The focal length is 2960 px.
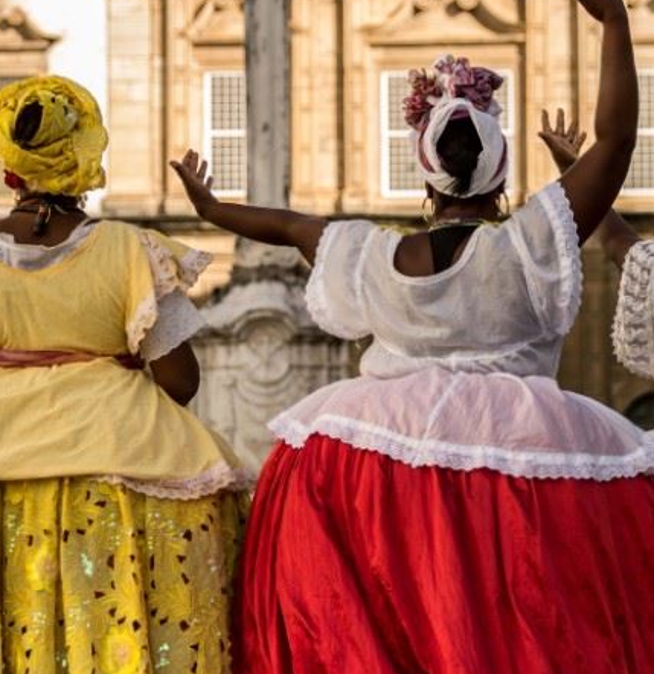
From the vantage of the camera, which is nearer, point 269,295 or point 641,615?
point 641,615

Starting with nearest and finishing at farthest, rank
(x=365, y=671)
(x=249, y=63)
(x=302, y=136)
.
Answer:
(x=365, y=671)
(x=249, y=63)
(x=302, y=136)

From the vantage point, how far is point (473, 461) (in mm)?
5922

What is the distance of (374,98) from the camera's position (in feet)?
136

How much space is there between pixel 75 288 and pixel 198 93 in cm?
3550

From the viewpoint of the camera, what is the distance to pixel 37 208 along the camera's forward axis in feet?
21.0

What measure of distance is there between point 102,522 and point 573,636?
1.01 meters

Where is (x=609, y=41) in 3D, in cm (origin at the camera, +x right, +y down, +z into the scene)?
(58, -61, 606)

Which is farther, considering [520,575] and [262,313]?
[262,313]

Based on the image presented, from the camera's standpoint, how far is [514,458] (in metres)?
5.94

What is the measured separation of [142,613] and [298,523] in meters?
0.37

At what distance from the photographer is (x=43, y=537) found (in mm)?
6076

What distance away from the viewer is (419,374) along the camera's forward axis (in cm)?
613

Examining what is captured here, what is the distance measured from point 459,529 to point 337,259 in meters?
0.73

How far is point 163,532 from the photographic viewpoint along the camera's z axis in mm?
6132

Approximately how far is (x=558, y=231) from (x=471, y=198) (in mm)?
226

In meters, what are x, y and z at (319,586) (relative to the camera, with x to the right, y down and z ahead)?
(-0.01, 0.50, 5.89)

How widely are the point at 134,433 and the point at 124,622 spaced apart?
1.34 ft

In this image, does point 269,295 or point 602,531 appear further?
point 269,295

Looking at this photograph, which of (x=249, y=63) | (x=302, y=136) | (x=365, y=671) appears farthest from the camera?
(x=302, y=136)

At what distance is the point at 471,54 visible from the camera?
4149cm

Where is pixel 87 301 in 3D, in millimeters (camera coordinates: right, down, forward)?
(-508, -76, 6294)

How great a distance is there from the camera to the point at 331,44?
136 ft
